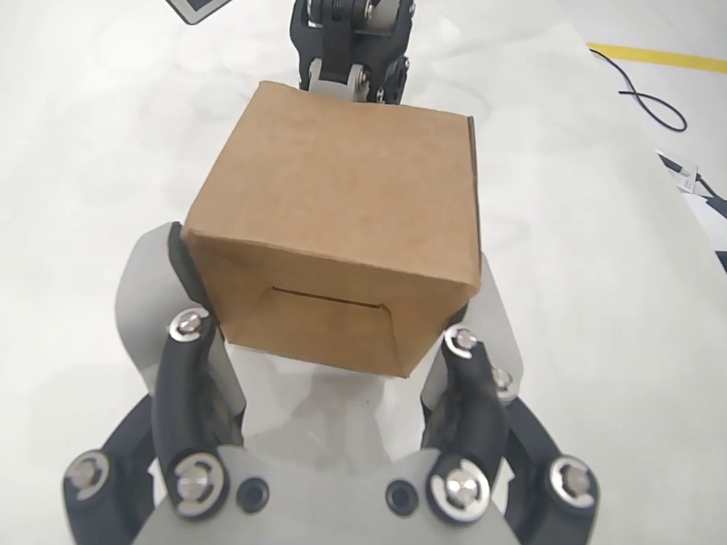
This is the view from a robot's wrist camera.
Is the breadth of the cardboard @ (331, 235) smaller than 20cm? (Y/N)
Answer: Y
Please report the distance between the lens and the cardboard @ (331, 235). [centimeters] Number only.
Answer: 9.1
